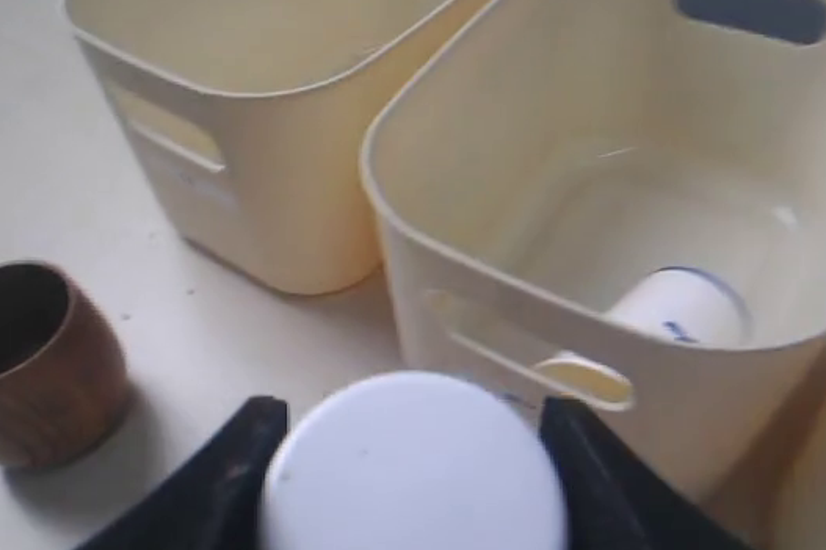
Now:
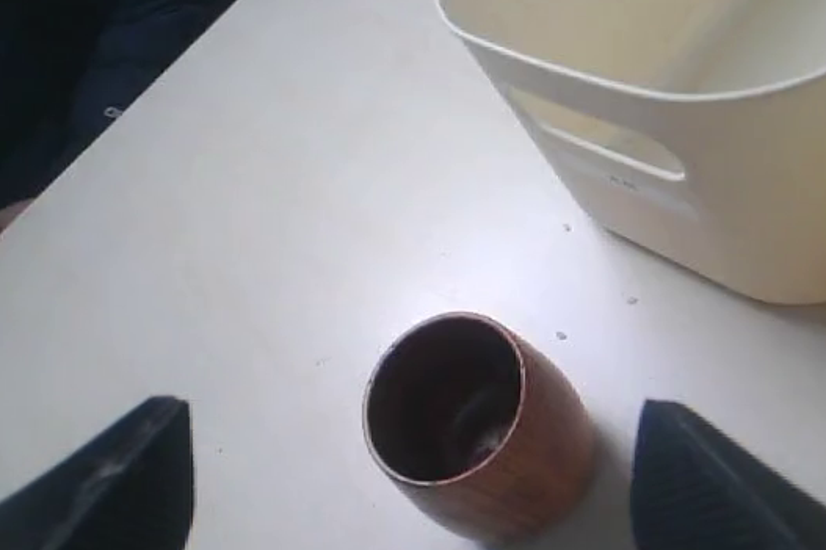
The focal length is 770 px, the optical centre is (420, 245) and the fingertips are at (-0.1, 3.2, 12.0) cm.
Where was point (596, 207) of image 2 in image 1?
[174, 213]
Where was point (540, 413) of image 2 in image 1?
[80, 336]
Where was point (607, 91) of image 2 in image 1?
[171, 84]
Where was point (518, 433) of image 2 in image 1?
[55, 345]
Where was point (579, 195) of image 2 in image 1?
[164, 204]
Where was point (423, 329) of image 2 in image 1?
out of view
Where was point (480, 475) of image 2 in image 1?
[10, 378]
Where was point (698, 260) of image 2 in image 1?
[239, 254]
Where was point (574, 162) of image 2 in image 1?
[156, 163]
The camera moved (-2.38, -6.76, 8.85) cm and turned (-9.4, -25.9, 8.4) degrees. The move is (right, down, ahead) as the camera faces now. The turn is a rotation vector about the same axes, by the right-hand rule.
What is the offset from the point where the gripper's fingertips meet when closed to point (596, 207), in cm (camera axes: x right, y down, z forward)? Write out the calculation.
Same point in image 1: (174, 213)
Lens distortion: small
Corrected for the turn = (174, 213) rotated by (9.4, 25.9, -8.4) degrees = (518, 97)
Disparity in y = 97 − 207 = -110 px
Pixels from centre = 97 − 245 = -148 px
Depth = (focal length × move down − pixels from centre × move ahead) / disparity = (770 × (-6.76) − (-148) × 8.85) / (-110) = (-5205.2 − (-1309.8)) / (-110) = -3895.4 / (-110) = 35.4 cm
Right of the camera = (x − centre x) × depth / focal length = (596 − 420) × 35.4 / 770 = 8.1 cm
Down from the camera = (y − centre y) × depth / focal length = (207 − 245) × 35.4 / 770 = -1.7 cm
From the fingertips = (right, down, depth) − fingertips = (8.1, -1.7, 35.4) − (-0.1, 3.2, 12.0) = (8.2, -4.9, 23.4) cm
Would the fingertips close on that exact spot? no
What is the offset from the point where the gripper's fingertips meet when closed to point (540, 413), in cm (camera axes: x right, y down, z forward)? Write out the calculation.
Same point in image 1: (80, 336)
Lens distortion: small
Corrected for the turn = (80, 336) rotated by (9.4, 25.9, -8.4) degrees = (455, 225)
Disparity in y = 225 − 413 = -188 px
Pixels from centre = 225 − 245 = -20 px
Depth = (focal length × move down − pixels from centre × move ahead) / disparity = (770 × (-6.76) − (-20) × 8.85) / (-188) = (-5205.2 − (-177)) / (-188) = -5028.2 / (-188) = 26.7 cm
Right of the camera = (x − centre x) × depth / focal length = (540 − 420) × 26.7 / 770 = 4.2 cm
Down from the camera = (y − centre y) × depth / focal length = (413 − 245) × 26.7 / 770 = 5.8 cm
From the fingertips = (right, down, depth) − fingertips = (4.2, 5.8, 26.7) − (-0.1, 3.2, 12.0) = (4.3, 2.6, 14.7) cm
Would the fingertips close on that exact spot? no
